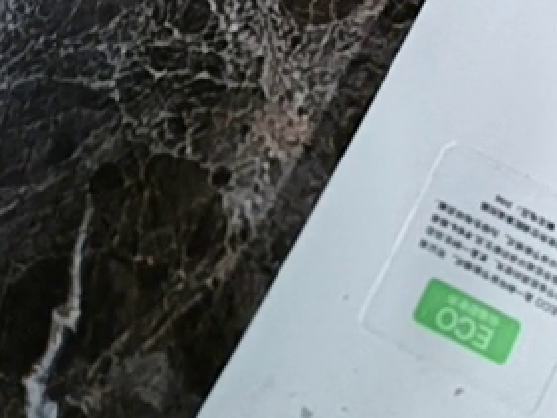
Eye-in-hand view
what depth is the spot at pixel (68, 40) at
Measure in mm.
About 126mm

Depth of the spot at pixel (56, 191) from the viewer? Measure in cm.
About 11.8cm

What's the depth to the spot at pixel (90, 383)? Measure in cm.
About 10.9cm

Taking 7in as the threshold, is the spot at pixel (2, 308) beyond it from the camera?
No

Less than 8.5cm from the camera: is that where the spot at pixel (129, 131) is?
No

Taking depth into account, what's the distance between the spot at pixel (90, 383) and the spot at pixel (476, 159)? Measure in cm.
About 7.2cm

